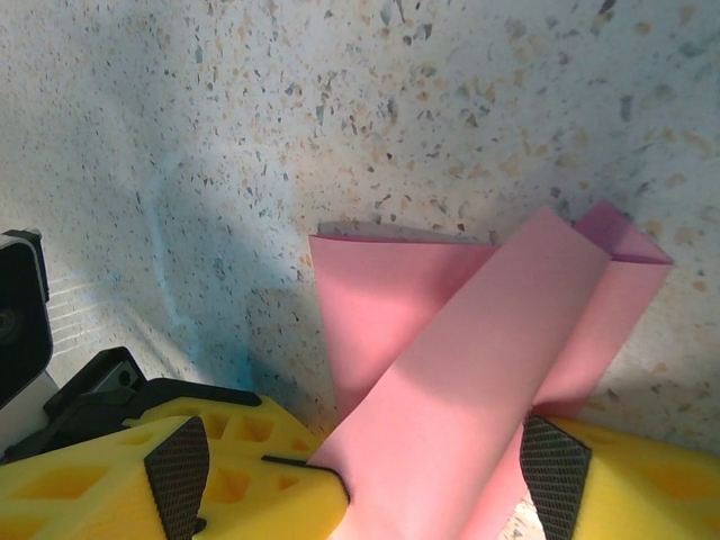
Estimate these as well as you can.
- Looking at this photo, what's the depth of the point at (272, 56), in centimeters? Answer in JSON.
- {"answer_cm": 11.1}
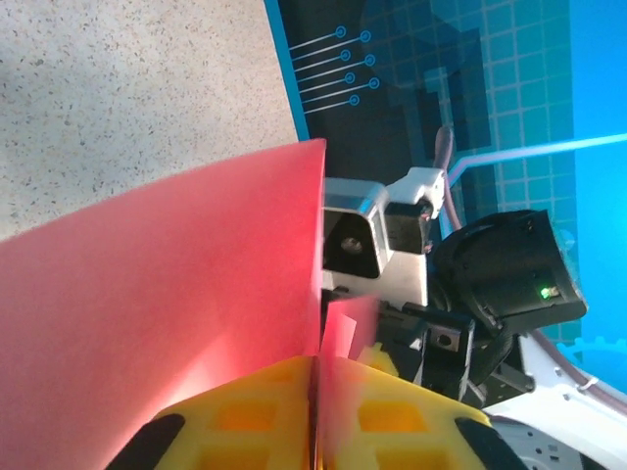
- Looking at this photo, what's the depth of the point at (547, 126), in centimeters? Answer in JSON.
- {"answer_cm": 57.0}
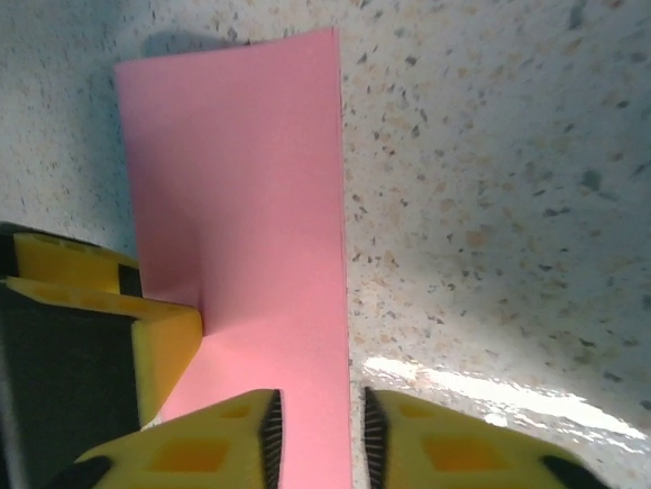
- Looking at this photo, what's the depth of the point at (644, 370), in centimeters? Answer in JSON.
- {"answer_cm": 8.9}
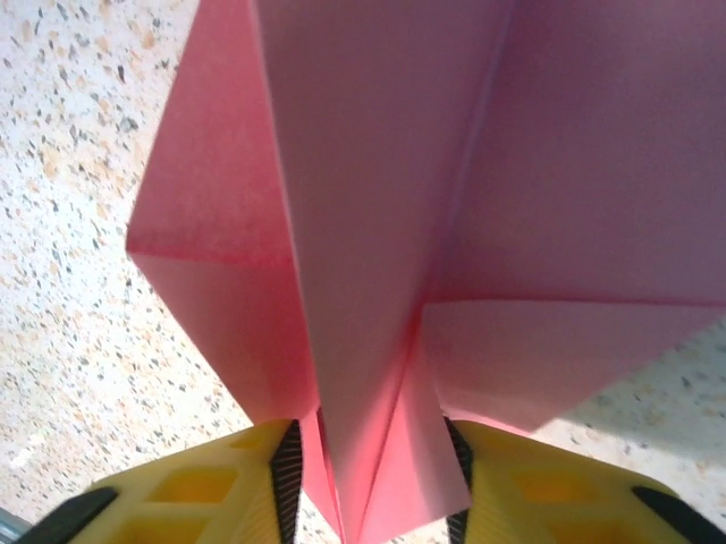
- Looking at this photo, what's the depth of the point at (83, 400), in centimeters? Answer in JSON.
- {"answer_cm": 17.2}
